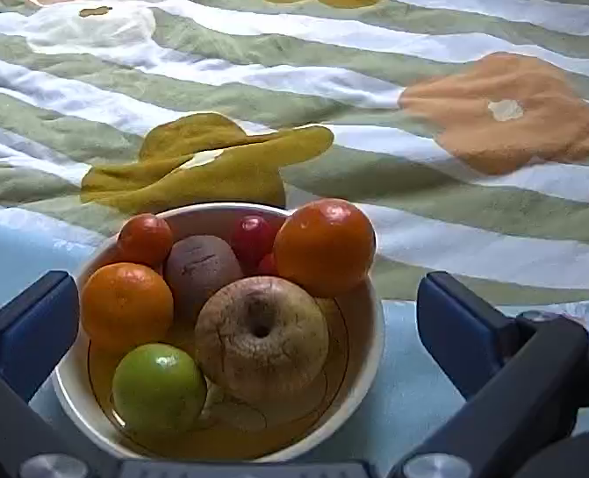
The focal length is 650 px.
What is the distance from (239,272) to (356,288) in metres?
0.076

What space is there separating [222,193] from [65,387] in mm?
422

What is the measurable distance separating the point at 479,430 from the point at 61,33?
1.122 metres

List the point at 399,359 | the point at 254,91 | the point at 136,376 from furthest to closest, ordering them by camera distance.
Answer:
the point at 254,91 > the point at 399,359 > the point at 136,376

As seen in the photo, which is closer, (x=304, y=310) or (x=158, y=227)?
(x=304, y=310)

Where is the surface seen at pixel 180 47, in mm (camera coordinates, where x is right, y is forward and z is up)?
(-181, 1000, 303)

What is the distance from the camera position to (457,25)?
997 millimetres

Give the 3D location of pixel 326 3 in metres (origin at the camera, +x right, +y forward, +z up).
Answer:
(0.057, 1.051, 0.393)

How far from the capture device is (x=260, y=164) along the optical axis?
770mm

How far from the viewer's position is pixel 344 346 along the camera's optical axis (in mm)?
404

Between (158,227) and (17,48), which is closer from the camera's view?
(158,227)

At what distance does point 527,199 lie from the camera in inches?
29.16

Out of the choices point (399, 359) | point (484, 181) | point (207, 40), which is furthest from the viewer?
point (207, 40)

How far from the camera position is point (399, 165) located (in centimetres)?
76.5

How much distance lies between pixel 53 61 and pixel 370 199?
0.587m

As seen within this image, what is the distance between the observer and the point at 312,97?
35.23 inches

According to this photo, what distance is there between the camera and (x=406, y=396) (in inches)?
15.25

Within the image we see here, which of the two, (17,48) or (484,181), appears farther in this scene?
(17,48)

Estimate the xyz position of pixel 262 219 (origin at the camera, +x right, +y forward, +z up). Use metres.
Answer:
(-0.022, 0.438, 0.013)

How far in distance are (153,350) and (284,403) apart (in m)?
0.082

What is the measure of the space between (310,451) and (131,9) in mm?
928

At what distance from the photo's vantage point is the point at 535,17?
1.013 meters

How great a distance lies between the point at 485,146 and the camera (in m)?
0.793
